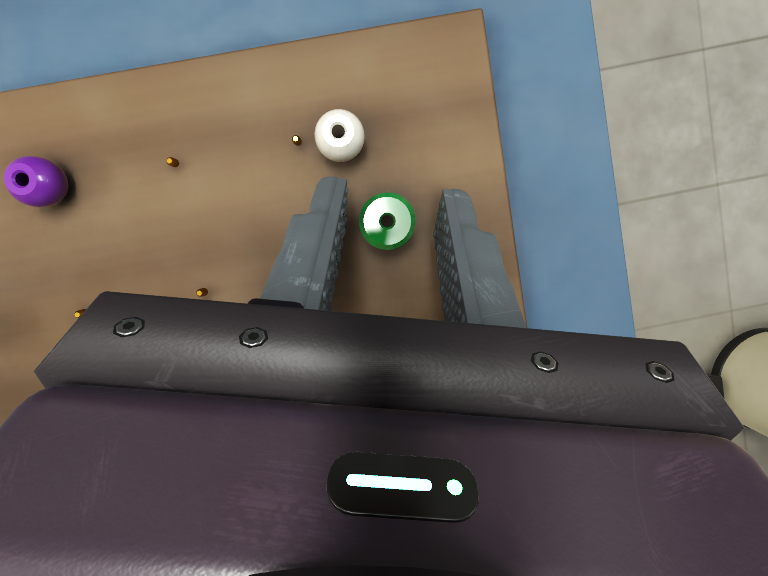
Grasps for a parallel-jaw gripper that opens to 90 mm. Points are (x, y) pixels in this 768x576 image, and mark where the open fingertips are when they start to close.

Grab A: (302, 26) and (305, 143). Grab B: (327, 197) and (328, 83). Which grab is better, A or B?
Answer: B

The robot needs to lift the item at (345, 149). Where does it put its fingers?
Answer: [[292, 157], [389, 125]]

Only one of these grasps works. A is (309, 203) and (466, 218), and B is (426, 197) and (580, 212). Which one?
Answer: A

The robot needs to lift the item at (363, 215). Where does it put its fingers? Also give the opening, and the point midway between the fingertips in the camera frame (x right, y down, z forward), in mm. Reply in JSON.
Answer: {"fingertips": [[343, 190], [431, 250]], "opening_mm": 45, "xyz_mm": [2, -28, 179]}

